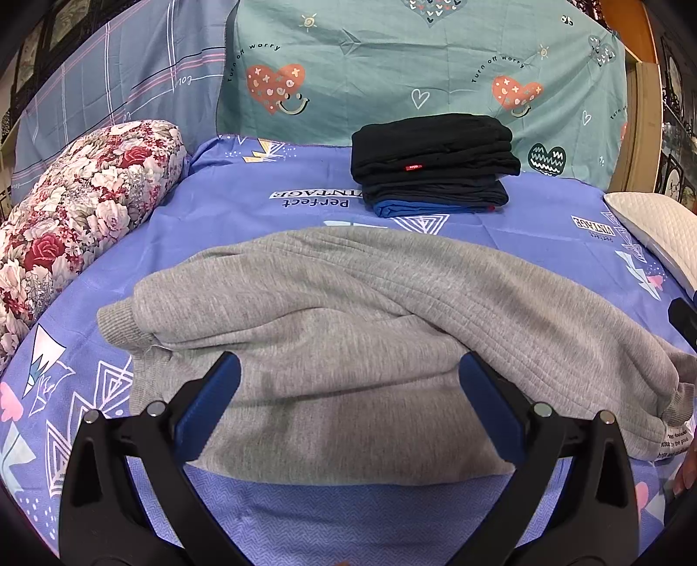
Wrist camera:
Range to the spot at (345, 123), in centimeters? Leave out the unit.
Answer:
54.9
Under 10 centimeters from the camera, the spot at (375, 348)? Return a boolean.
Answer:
false
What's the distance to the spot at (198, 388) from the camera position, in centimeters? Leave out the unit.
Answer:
8.1
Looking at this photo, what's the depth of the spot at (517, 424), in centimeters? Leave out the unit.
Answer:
6.4
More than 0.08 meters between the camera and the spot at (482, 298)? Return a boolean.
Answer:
true
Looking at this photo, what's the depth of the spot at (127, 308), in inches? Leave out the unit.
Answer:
5.1
